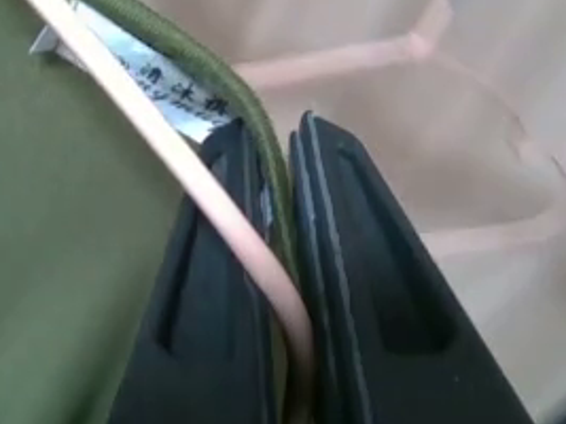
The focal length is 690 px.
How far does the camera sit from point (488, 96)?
54.5 cm

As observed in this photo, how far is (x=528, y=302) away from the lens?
648 mm

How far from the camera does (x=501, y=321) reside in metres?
0.67

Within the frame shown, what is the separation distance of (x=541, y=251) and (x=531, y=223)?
40mm

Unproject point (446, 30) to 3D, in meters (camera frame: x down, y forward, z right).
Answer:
(-0.136, 0.519, 0.121)

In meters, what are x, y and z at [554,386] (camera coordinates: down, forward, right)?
(0.167, 0.696, 0.260)

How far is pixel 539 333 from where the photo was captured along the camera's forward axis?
0.67 m

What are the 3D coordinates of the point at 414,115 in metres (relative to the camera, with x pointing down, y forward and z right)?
(-0.079, 0.564, 0.105)

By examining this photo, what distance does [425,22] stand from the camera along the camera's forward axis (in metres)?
0.52

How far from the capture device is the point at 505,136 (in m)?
0.56

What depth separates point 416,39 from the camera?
0.53 m

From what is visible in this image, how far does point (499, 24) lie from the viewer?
1.670ft

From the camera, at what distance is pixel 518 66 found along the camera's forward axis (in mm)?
526
